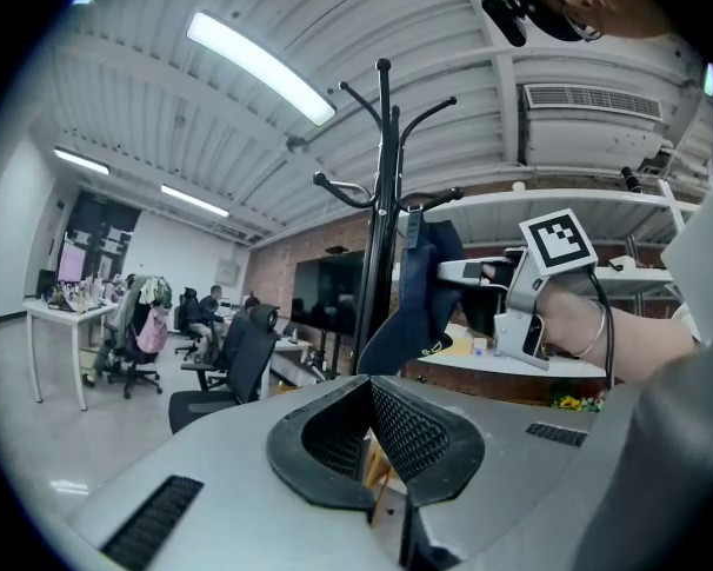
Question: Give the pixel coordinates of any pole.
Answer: (386, 190)

